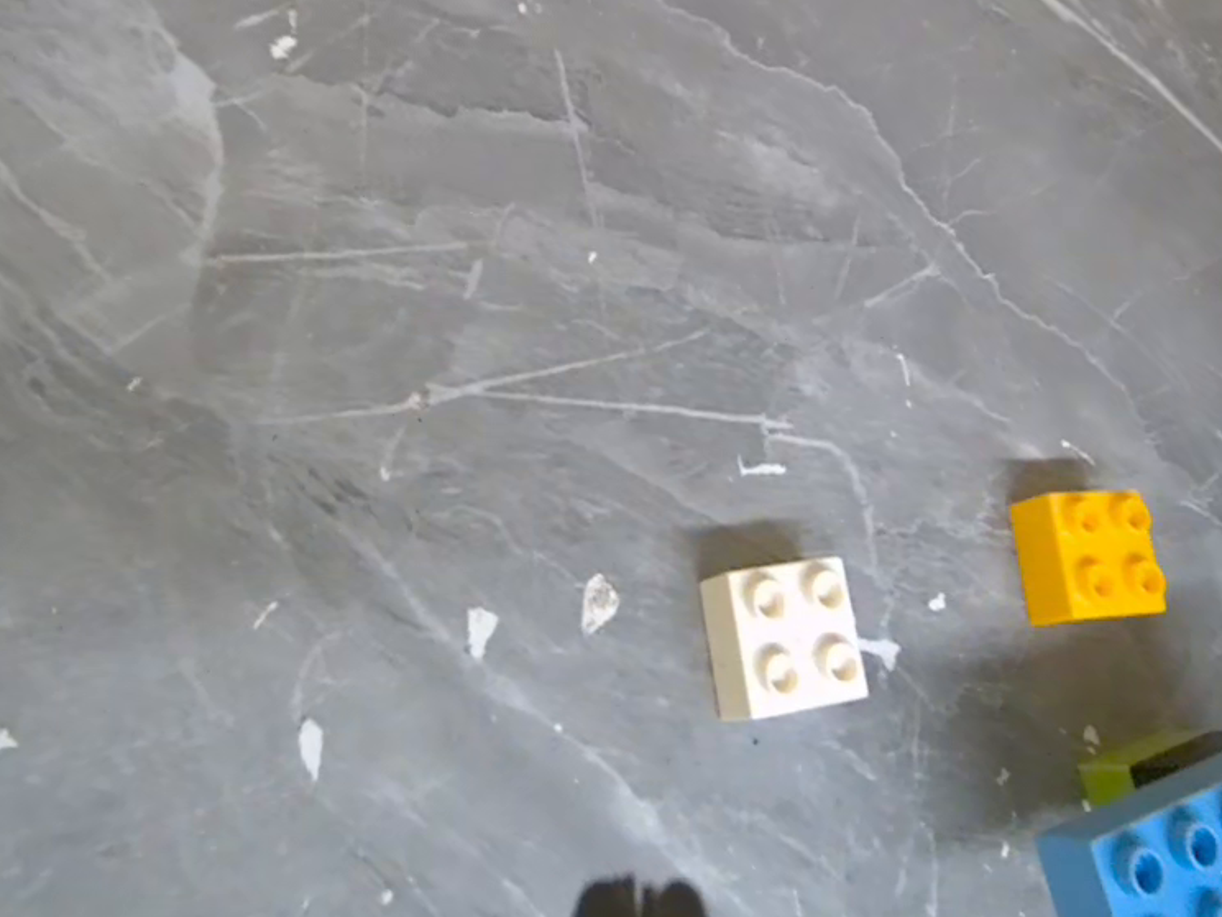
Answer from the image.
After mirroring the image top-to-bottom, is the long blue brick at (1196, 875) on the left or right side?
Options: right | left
right
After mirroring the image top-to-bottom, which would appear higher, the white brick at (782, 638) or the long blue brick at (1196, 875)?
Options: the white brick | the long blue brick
the long blue brick
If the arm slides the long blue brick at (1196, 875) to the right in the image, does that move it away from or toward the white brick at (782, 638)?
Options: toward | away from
away from
